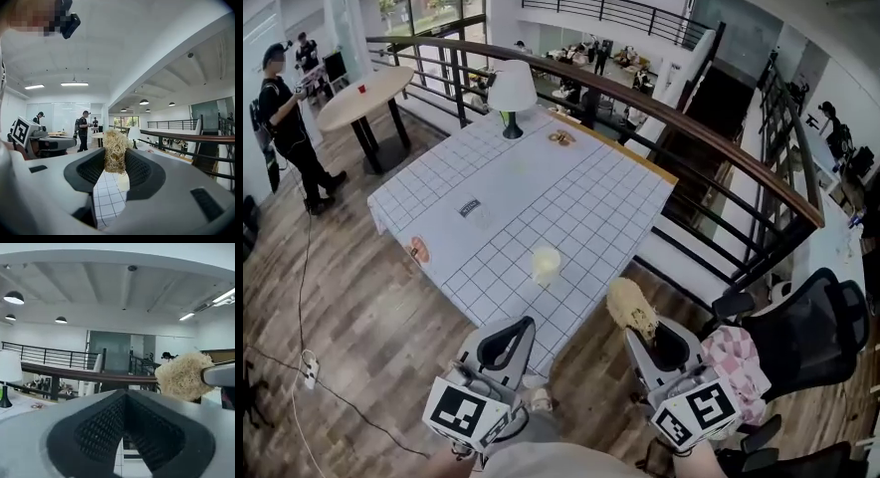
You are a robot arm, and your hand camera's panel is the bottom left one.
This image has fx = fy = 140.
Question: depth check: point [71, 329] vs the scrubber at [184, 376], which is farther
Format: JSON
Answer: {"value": "point [71, 329]"}

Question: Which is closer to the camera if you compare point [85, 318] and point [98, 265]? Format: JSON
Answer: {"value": "point [98, 265]"}

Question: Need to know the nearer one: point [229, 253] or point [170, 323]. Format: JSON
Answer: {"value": "point [229, 253]"}

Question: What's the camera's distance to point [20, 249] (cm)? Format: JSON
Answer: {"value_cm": 106}

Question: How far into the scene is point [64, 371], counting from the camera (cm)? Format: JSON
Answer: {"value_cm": 122}

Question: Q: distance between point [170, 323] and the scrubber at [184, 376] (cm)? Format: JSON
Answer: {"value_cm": 621}

